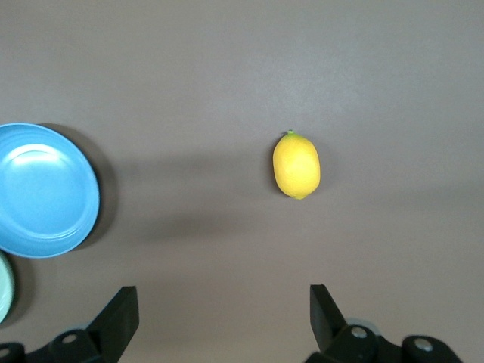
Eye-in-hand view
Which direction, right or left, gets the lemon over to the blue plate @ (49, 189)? Left.
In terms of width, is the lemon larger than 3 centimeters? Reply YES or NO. YES.
